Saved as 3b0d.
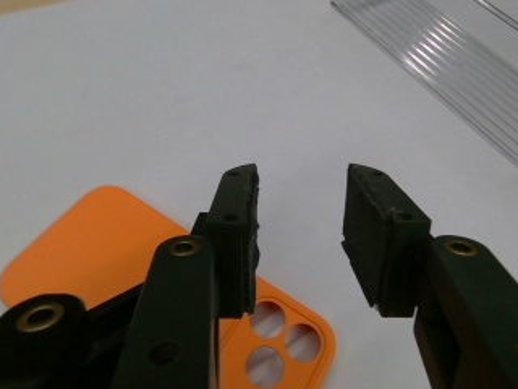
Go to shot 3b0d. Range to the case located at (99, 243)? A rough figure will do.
Depth: 0.18 meters.
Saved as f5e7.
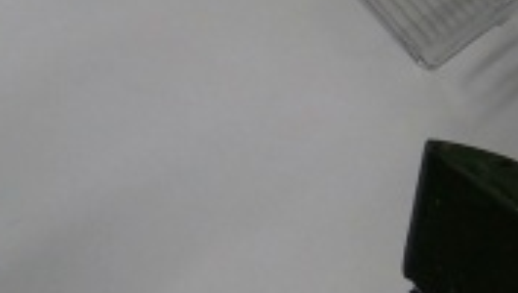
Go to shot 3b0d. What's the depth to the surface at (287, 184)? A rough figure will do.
0.22 meters.
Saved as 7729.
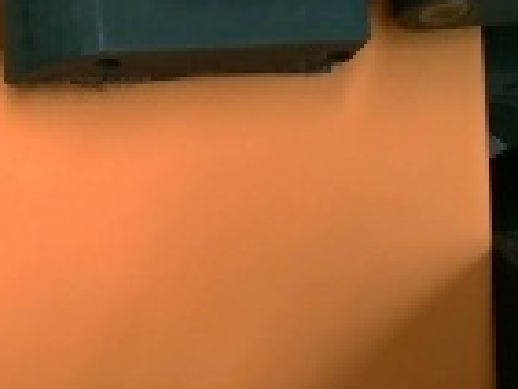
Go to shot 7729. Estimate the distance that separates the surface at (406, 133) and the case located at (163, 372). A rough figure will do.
It comes to 0.04 meters.
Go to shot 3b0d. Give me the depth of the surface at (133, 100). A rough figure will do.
Approximately 0.25 meters.
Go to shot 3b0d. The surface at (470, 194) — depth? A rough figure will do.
It's about 0.23 meters away.
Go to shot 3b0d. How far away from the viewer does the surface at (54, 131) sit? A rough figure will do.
Estimated at 0.23 meters.
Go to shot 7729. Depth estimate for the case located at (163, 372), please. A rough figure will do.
It's about 0.08 meters away.
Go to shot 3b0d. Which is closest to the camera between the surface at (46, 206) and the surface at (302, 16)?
the surface at (46, 206)
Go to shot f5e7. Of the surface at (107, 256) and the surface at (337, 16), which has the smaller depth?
the surface at (107, 256)
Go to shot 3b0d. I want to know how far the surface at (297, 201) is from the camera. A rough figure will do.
Approximately 0.21 meters.
